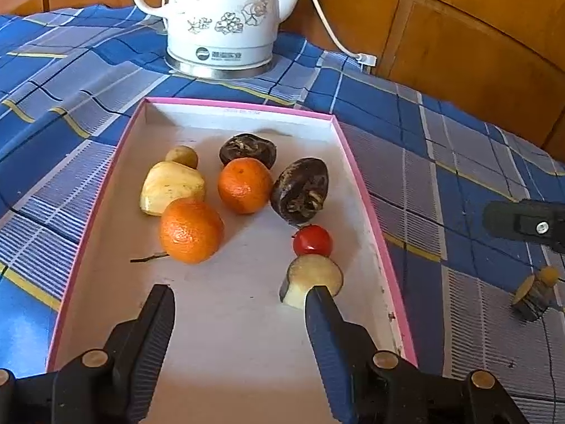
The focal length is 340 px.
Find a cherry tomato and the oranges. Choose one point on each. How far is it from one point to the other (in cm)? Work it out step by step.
Cherry tomato: at (312, 241), depth ≈ 21.4 cm
Oranges: at (193, 231), depth ≈ 19.5 cm
Offset across the image ≈ 7.4 cm
Depth offset = 21.4 - 19.5 = 1.9 cm
Total distance = √(offset across the image² + depth offset²) = √(7.4² + 1.9²) = 7.6 cm
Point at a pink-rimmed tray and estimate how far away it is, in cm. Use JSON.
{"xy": [352, 223], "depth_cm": 25.1}
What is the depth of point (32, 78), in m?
0.343
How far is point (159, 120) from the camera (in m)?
0.315
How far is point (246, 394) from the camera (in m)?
0.161
